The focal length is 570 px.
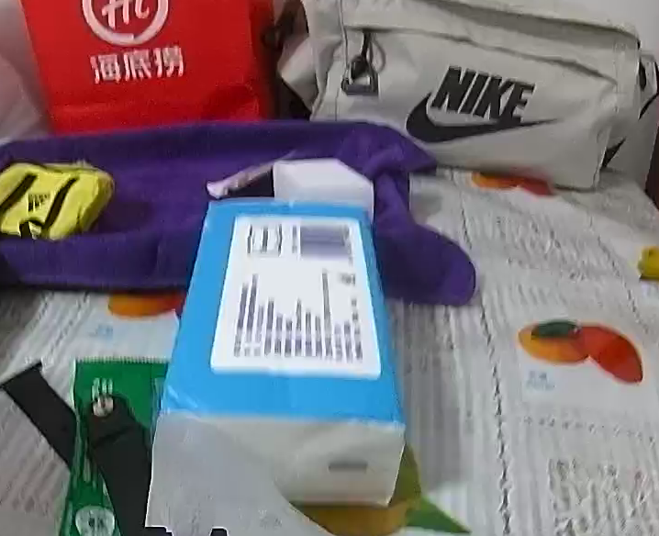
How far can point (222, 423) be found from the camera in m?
0.189

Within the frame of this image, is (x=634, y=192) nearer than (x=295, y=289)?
No

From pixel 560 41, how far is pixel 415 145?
18.6cm

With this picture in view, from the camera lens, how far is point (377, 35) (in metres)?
0.486

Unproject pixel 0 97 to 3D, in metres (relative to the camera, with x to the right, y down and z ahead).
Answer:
(-0.325, -0.198, 0.506)

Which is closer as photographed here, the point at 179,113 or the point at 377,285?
the point at 377,285

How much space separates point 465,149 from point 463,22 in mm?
118

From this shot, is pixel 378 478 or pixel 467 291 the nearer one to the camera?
pixel 378 478

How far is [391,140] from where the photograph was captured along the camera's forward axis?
1.580ft

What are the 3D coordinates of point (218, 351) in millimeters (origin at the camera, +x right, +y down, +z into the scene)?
(-42, 32, 211)

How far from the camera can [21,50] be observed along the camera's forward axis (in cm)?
58.8

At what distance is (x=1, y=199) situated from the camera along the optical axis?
381mm

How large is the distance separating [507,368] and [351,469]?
132mm

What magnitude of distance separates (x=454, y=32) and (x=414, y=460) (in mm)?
386

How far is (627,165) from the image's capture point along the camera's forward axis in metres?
0.664

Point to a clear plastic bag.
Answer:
[246,502]

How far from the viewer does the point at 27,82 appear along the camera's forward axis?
1.786 ft

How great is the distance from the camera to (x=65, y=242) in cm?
32.0
